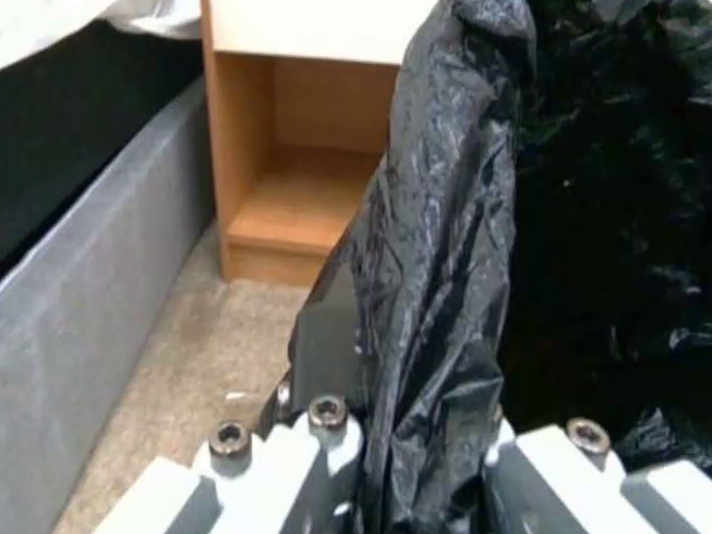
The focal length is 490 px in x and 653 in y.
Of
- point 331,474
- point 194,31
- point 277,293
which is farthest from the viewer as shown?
point 277,293

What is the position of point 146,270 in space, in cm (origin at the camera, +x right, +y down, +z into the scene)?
(-28.9, 0.4, 65.1)

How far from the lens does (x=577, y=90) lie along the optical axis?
158 mm

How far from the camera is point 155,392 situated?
0.617m

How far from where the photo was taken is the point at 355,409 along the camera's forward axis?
0.103 m

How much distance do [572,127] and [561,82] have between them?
0.052 feet

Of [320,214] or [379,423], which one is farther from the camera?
[320,214]

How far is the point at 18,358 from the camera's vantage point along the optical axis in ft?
1.328

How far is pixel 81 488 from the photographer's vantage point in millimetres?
511

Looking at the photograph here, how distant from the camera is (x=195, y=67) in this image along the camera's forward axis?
0.855 metres

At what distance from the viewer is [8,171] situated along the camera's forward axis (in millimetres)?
439

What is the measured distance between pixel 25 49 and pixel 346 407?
1.295ft

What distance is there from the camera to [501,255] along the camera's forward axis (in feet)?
0.364

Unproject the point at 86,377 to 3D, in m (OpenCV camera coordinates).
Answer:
(-0.299, 0.092, 0.515)

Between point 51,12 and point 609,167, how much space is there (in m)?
0.418

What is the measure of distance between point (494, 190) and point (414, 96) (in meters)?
0.026

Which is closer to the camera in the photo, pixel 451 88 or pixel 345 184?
pixel 451 88

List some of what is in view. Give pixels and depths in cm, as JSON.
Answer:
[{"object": "nightstand", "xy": [299, 169], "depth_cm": 93.9}]
